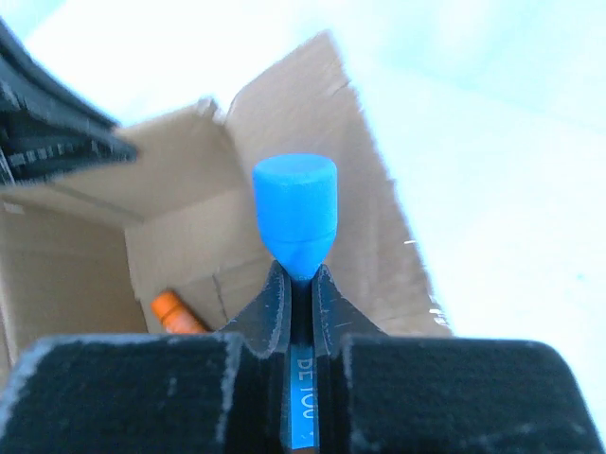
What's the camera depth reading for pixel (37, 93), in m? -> 0.229 m, roughly.
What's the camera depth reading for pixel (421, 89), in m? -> 0.576 m, roughly.
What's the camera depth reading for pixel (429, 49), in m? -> 0.536 m, roughly.
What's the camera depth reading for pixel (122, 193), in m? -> 0.350 m, roughly.
